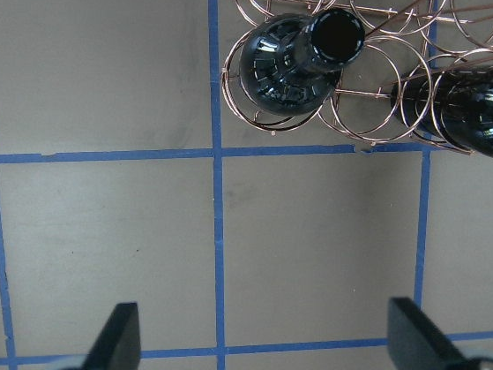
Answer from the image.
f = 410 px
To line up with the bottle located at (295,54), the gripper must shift right.
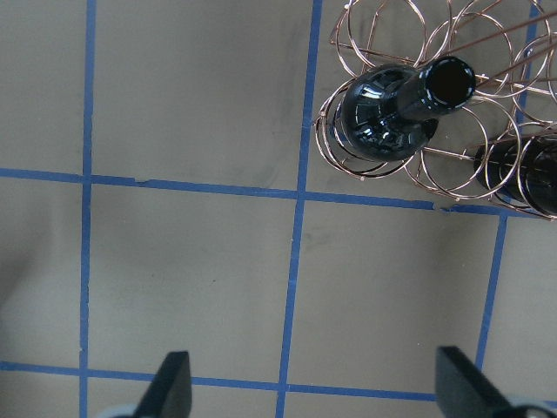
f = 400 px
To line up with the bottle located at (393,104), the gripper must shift right.
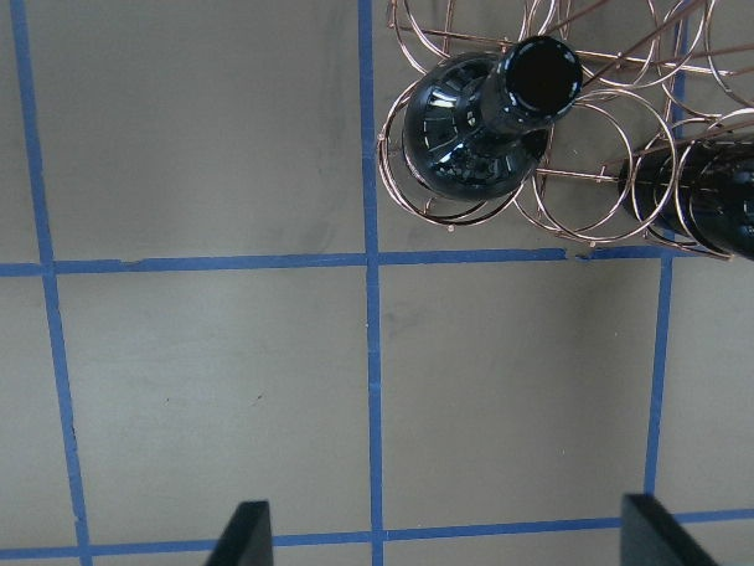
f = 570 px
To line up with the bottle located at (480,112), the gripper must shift right.
